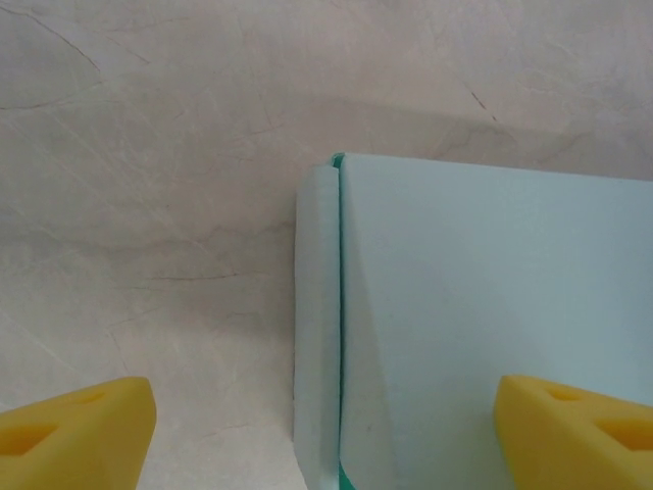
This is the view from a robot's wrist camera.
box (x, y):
x=491, y=306
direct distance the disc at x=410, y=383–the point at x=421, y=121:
Disc not visible.
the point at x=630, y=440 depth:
7.1 centimeters.
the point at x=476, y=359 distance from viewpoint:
10.1 centimeters.
